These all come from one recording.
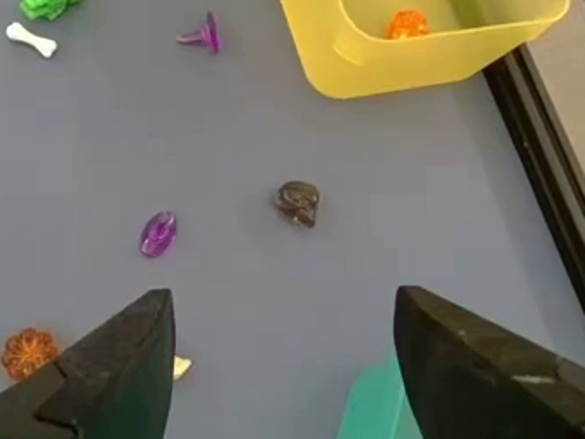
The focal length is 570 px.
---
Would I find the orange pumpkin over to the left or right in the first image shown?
left
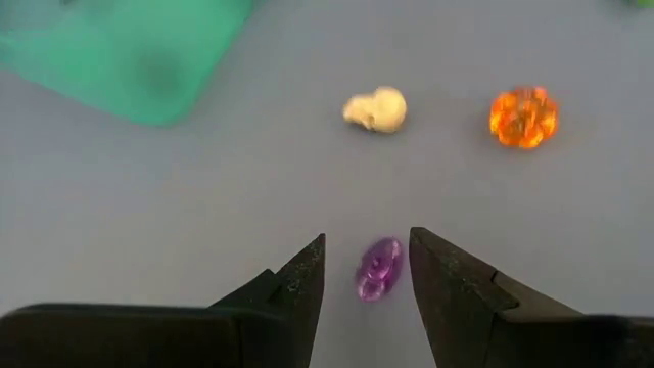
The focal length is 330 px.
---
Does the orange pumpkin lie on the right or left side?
right
